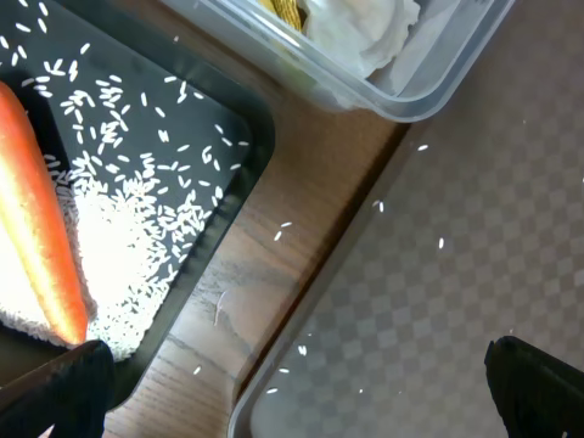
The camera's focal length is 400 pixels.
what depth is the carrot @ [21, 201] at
About 7.7 in
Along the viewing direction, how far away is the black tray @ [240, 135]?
About 9.0 in
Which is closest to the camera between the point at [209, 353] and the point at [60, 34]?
The point at [60, 34]
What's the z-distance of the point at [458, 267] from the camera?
About 10.3 in
